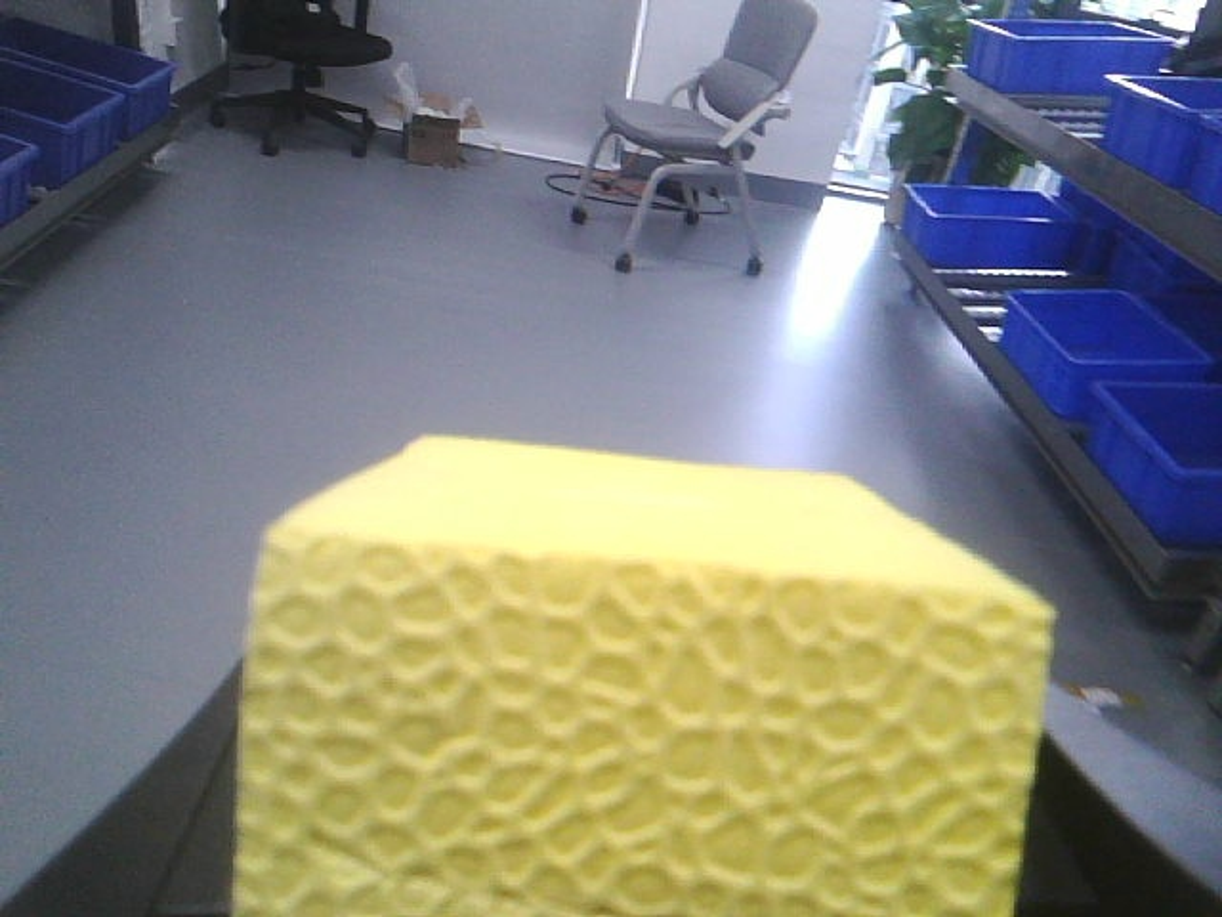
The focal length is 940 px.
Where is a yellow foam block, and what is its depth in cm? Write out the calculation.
Pixel: (638, 688)
Opposite edges: (243, 676), (1047, 676)
Size in pixels = 1047 − 243 = 804 px
Actual size ≈ 5.9 cm
Depth = focal length × actual size ÷ size in pixels = 940 × 5.9 ÷ 804 = 6.9 cm
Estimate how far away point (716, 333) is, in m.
2.848
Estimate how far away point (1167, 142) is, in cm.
193.3
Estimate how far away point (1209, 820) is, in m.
0.136
